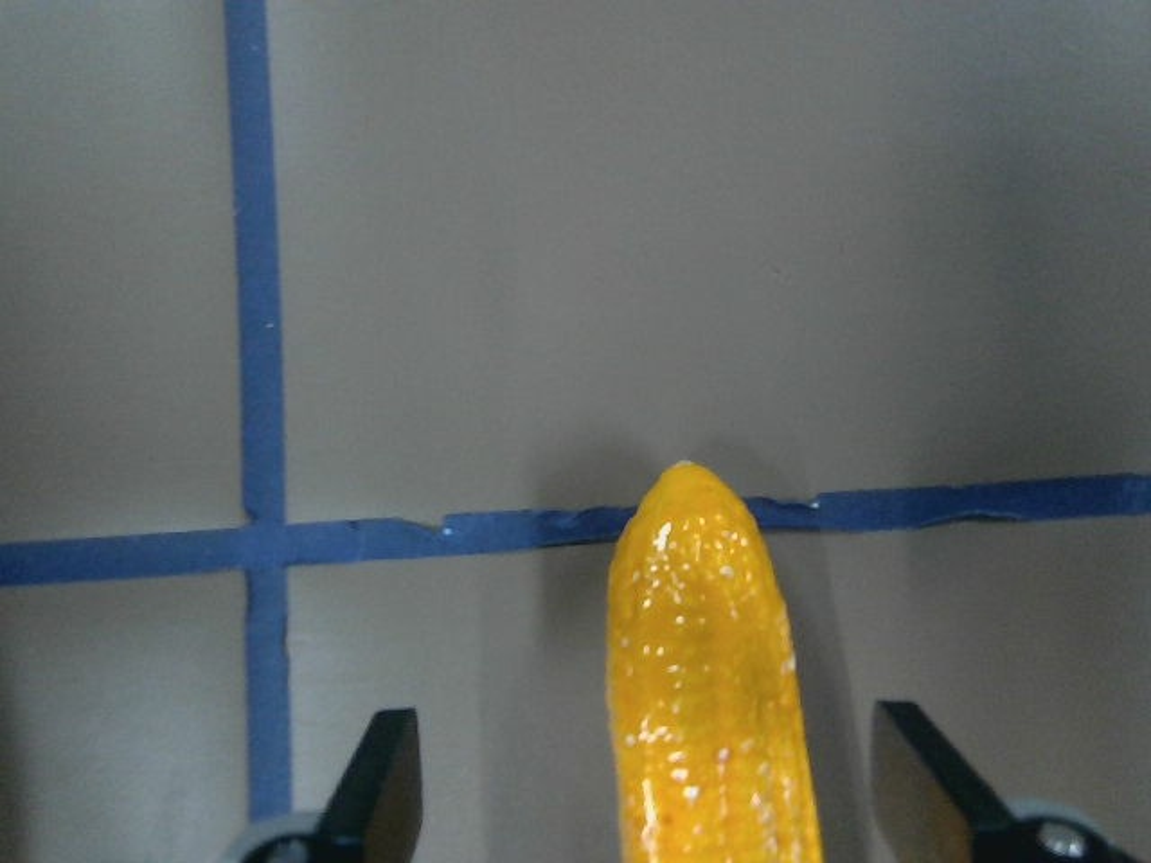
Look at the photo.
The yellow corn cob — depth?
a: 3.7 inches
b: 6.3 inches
b
